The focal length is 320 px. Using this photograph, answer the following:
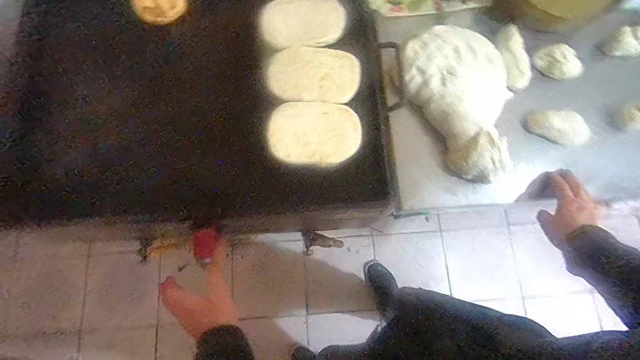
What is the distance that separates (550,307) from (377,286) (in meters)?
0.732

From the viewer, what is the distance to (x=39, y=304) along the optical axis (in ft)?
4.308

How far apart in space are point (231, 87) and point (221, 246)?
74.9 centimetres

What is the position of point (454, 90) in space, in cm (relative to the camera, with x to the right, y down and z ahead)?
(25.8, -17.2, 61.7)

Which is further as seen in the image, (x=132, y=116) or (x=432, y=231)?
(x=432, y=231)

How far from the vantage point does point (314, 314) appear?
1.372 metres

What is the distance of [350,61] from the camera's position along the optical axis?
60.9 cm

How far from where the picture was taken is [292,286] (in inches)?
54.76

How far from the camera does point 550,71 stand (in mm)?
698

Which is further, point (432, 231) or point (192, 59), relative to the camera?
point (432, 231)

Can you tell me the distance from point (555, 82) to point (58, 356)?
1949 mm

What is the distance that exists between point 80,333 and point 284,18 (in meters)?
1.452

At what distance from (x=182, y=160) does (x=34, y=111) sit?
1.061ft

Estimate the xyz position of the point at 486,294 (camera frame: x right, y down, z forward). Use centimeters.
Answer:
(74.7, 51.2, 144.0)

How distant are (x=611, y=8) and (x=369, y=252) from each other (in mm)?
1090

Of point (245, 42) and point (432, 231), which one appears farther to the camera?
point (432, 231)

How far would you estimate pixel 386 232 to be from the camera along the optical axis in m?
1.443

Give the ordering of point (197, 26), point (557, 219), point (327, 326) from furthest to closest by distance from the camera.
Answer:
point (327, 326)
point (197, 26)
point (557, 219)

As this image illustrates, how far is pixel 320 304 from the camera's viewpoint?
1383 mm

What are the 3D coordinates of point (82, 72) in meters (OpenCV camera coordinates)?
(-0.531, -0.240, 0.720)

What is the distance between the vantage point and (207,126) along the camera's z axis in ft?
2.862

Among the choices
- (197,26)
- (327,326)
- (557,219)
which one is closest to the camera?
(557,219)

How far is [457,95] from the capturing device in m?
0.615
